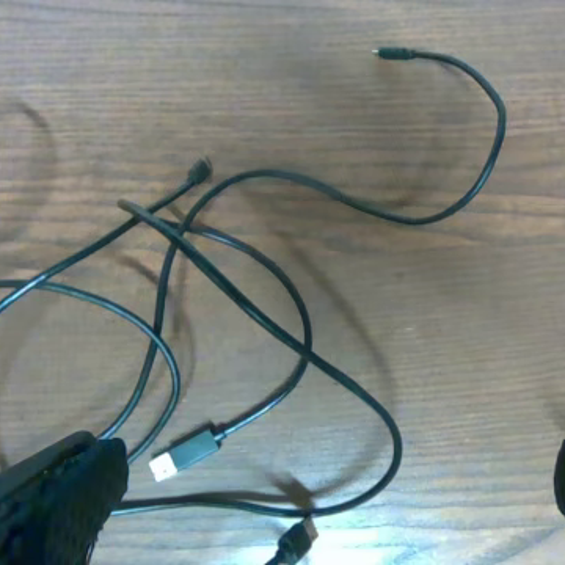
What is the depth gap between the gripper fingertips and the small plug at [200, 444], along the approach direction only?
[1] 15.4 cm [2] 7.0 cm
1
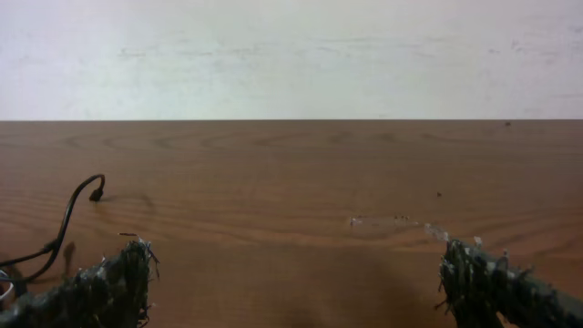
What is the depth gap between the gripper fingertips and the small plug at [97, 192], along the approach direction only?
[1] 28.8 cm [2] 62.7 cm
1
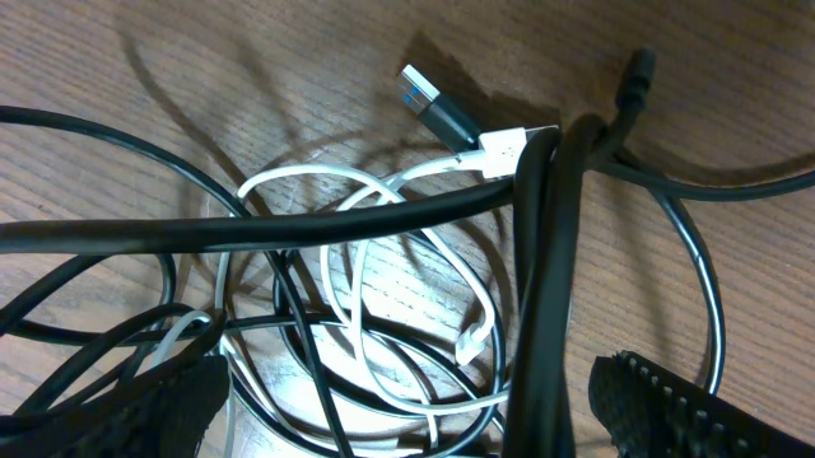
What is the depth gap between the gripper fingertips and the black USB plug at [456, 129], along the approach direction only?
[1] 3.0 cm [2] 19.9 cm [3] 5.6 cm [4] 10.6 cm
3
